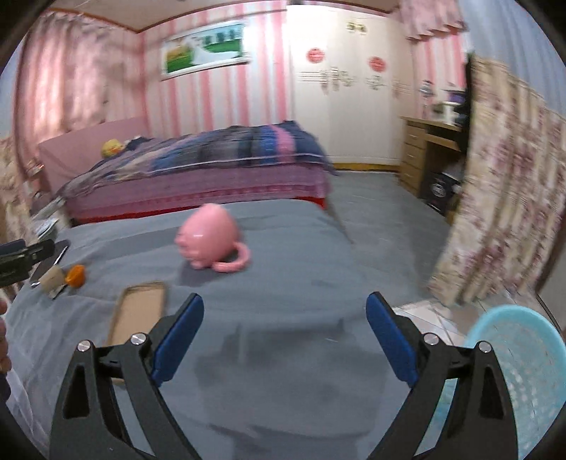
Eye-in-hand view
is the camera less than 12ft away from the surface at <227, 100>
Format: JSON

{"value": true}

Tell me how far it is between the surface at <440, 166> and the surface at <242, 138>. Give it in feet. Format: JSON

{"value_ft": 5.6}

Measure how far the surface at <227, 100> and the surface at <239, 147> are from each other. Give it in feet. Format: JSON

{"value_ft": 6.8}

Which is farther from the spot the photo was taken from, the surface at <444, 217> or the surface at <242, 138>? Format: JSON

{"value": "surface at <444, 217>"}

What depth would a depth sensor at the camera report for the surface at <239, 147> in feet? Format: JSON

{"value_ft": 3.6}

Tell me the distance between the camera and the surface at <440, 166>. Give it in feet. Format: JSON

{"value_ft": 5.0}

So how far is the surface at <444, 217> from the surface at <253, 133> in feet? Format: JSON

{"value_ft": 5.5}

